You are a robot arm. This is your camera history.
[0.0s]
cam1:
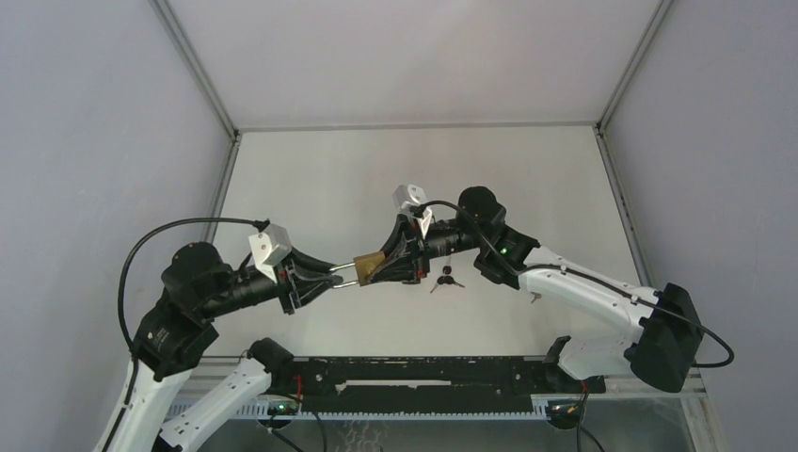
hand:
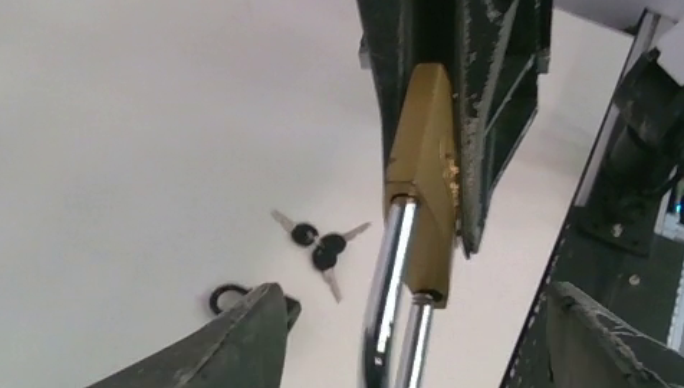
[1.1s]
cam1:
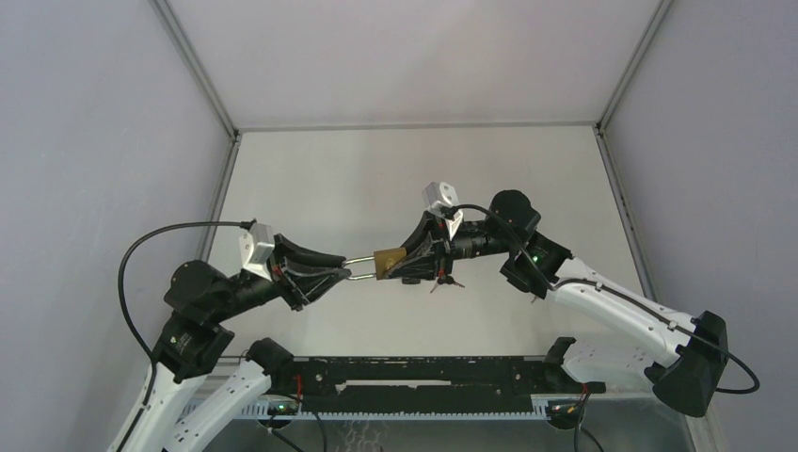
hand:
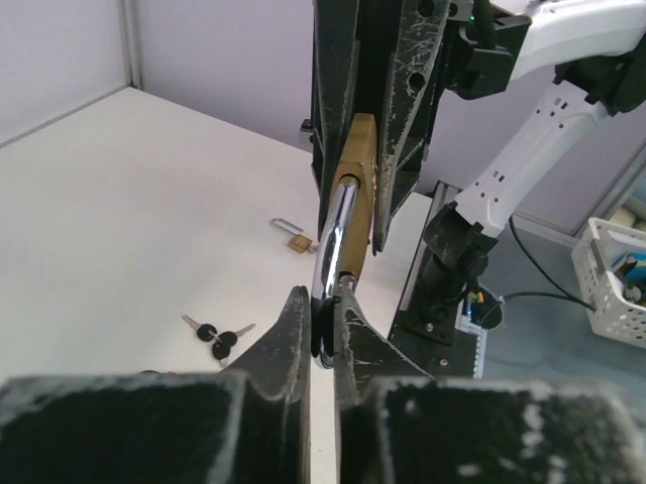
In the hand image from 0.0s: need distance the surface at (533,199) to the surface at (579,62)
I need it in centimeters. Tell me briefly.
~23.6 centimetres
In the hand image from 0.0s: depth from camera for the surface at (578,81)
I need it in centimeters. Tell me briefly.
Estimated at 71.3 centimetres.
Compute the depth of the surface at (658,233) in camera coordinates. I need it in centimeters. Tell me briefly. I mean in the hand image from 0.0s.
Roughly 57.4 centimetres.
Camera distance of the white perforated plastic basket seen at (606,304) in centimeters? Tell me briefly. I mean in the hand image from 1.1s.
About 63.1 centimetres.
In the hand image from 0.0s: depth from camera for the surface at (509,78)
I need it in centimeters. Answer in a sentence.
It's 21.5 centimetres away.
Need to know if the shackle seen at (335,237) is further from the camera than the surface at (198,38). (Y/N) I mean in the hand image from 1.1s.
N
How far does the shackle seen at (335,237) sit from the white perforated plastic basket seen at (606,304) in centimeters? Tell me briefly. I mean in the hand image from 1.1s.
Best guess: 64.9 centimetres.
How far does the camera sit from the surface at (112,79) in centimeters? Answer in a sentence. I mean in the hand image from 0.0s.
I'd estimate 69.6 centimetres.
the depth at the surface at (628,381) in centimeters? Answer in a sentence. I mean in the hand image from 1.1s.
It's roughly 60.1 centimetres from the lens.
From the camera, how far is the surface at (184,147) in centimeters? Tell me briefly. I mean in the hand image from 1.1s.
82.7 centimetres, roughly.
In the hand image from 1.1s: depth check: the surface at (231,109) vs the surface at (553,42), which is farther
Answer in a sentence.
The surface at (231,109) is further away.
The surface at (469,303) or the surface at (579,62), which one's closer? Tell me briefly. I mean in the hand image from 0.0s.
Closer: the surface at (469,303)
